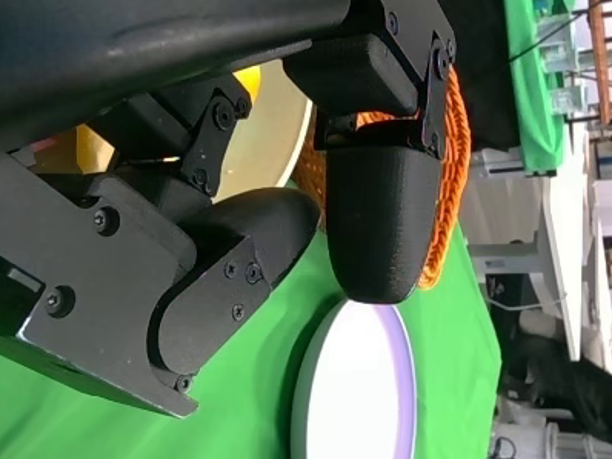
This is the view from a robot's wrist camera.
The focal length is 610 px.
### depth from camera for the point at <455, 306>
Looks like 75.0 centimetres.

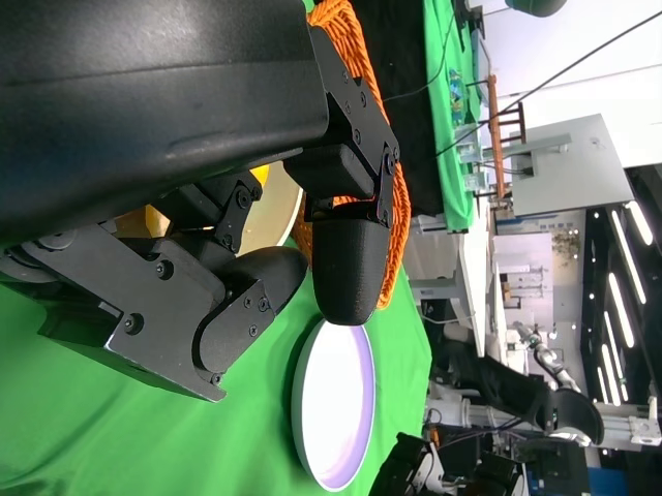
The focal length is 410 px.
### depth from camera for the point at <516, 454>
Looks like 331.4 centimetres.

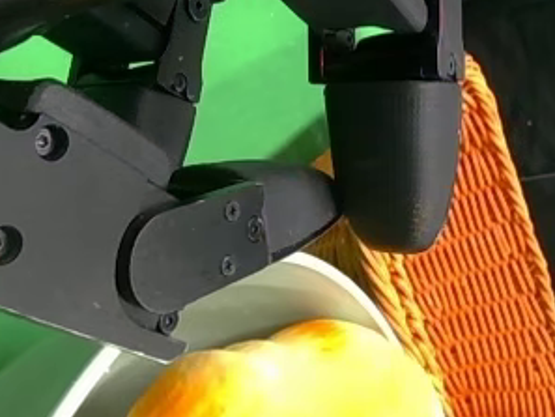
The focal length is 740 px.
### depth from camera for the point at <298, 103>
Looks like 39.4 centimetres.

